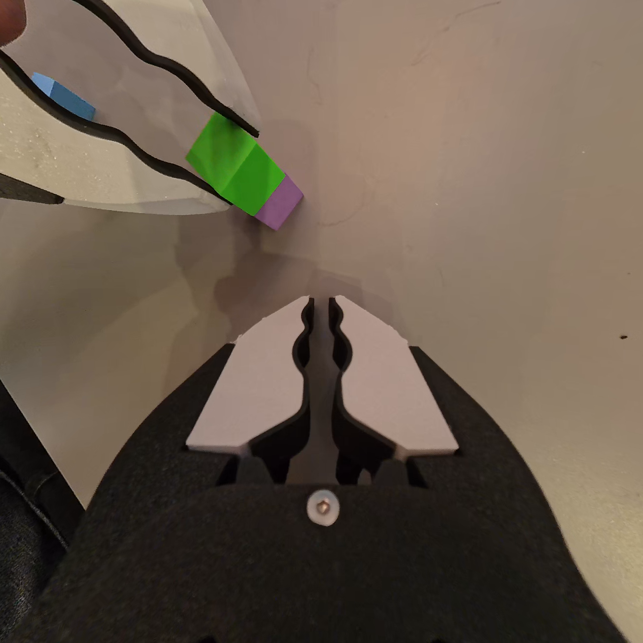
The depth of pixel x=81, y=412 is 208 mm.
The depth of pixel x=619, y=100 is 110 mm.
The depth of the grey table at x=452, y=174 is 129 mm.
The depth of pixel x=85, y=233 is 207 mm.
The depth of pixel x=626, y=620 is 108 mm.
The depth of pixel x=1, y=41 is 97 mm.
